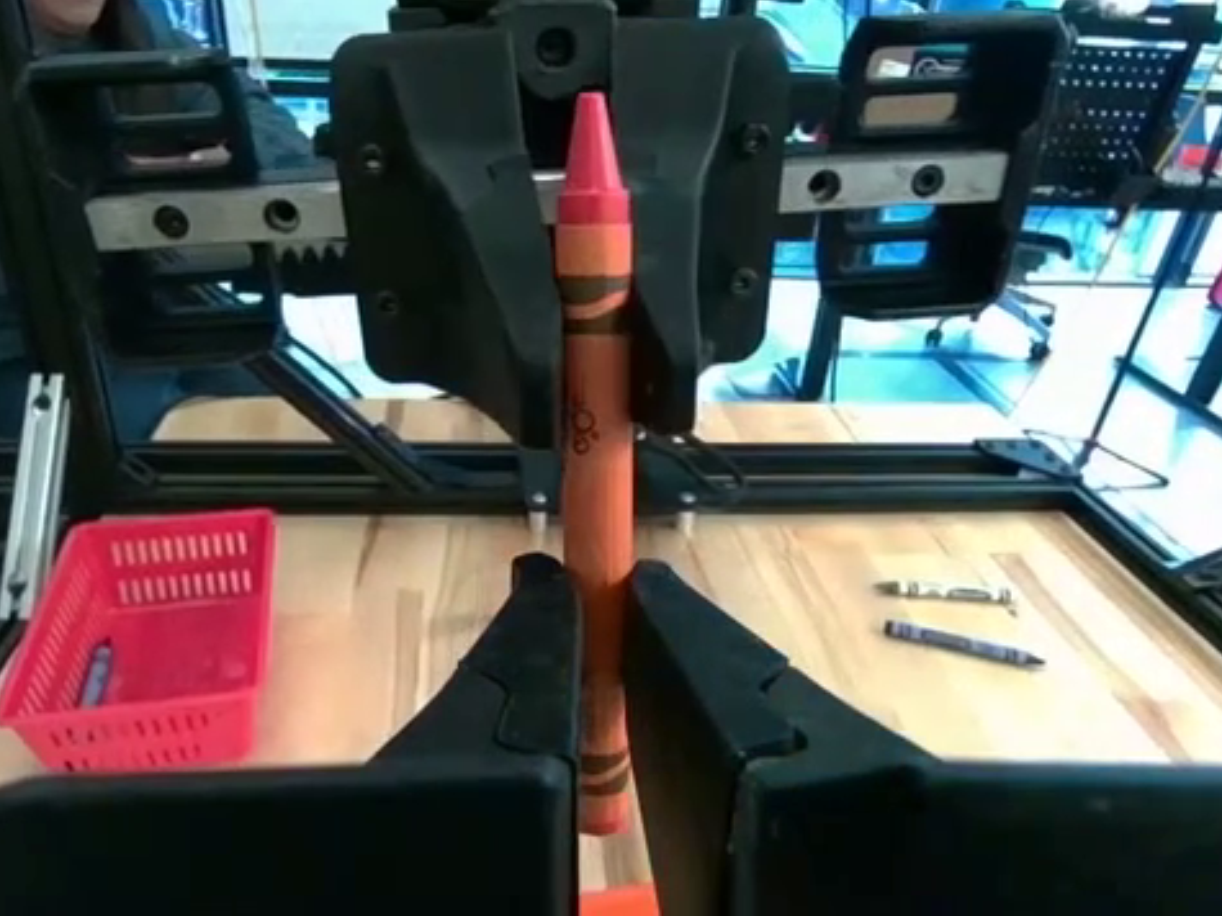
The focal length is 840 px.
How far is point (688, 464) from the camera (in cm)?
62.8
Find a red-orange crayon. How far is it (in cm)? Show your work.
Position in the image: (587, 479)
Edge pixels: (590, 93), (601, 834)
Size in the image = sqrt((601 - 590)^2 + (834 - 93)^2) = 741 px
Real size: about 8.9 cm
Depth = focal length * real size / size in the image = 840 * 8.9 / 741 = 10.1 cm
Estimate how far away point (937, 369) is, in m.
3.038
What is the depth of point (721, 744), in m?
0.063
